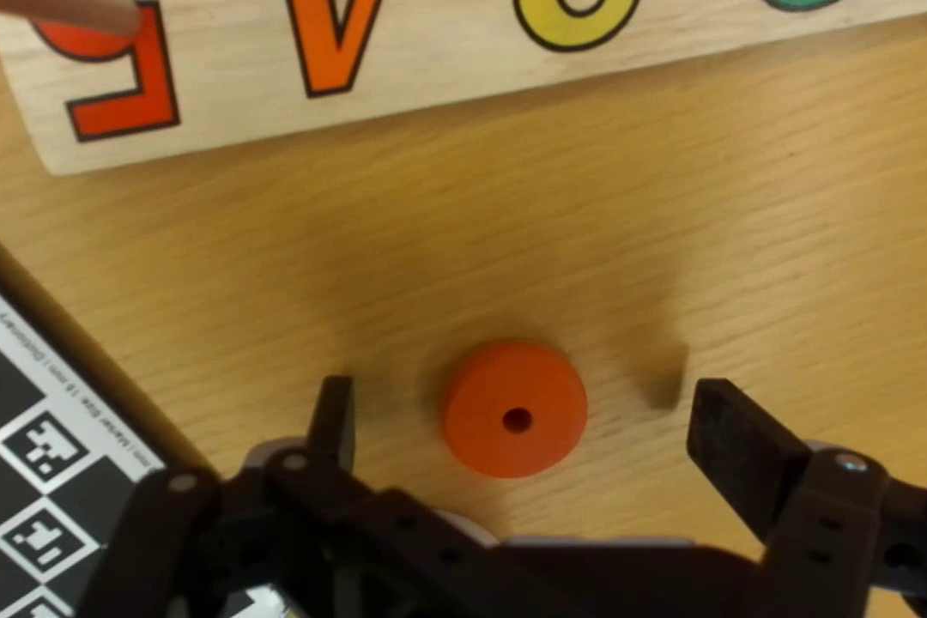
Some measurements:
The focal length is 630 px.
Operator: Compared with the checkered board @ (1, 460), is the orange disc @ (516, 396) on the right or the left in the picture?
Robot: right
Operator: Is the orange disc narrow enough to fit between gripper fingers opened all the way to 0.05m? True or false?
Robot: True.
